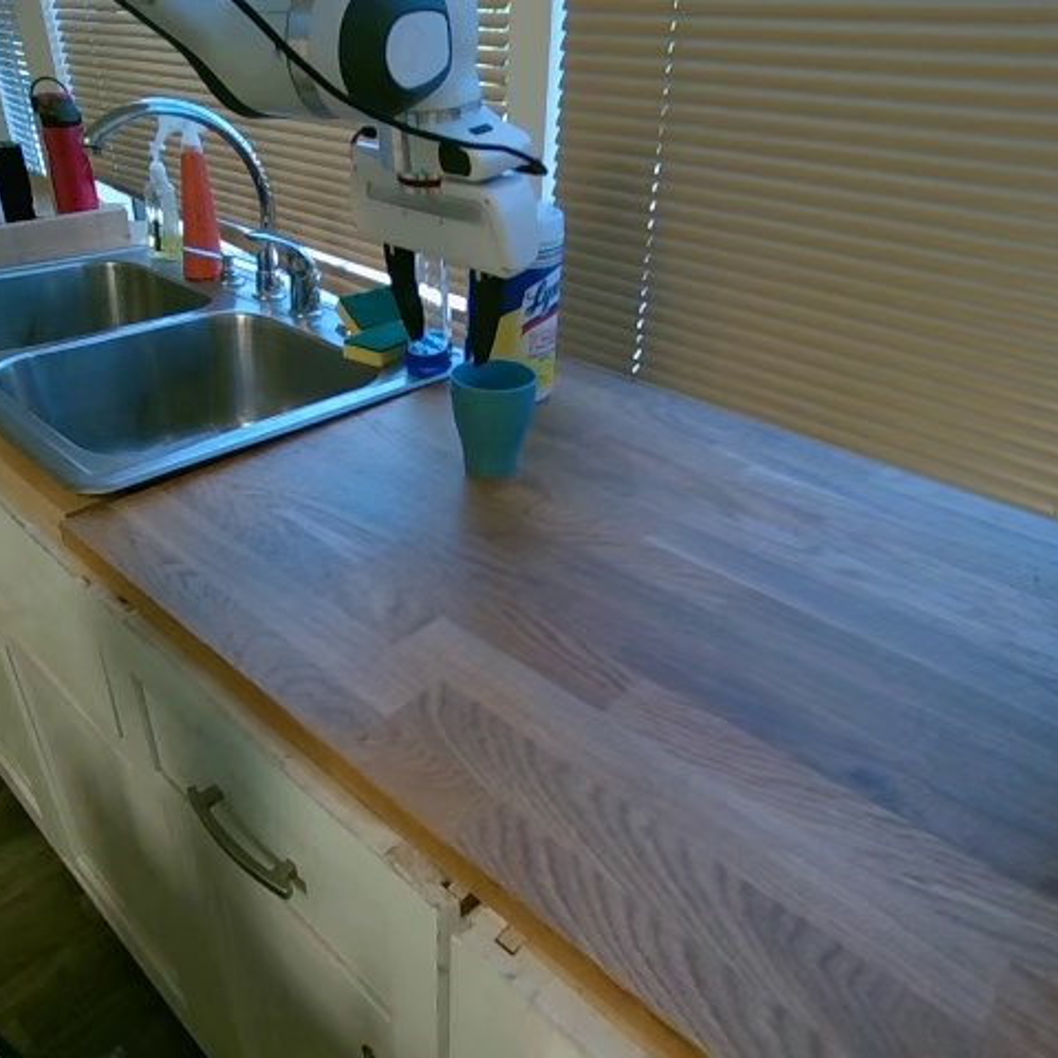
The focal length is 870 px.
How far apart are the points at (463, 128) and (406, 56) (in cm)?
9.2
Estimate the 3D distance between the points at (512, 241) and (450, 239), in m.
0.069
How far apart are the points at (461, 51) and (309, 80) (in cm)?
13.1
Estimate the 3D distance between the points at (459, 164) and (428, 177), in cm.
4.9
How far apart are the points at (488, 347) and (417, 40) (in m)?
0.265
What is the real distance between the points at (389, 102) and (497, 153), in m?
0.097
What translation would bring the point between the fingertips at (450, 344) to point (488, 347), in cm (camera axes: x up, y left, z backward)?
-1.0, -3.3, 3.7
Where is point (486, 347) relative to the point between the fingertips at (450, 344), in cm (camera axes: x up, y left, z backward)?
-1.0, -3.1, 4.0
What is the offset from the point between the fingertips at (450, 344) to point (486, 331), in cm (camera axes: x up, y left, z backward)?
0.0, -3.1, 5.3
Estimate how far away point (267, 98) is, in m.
0.614
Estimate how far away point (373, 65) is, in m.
0.559
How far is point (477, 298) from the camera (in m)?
0.741
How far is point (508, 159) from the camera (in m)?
0.650
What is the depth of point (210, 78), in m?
0.623
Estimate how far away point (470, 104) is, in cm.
66.1
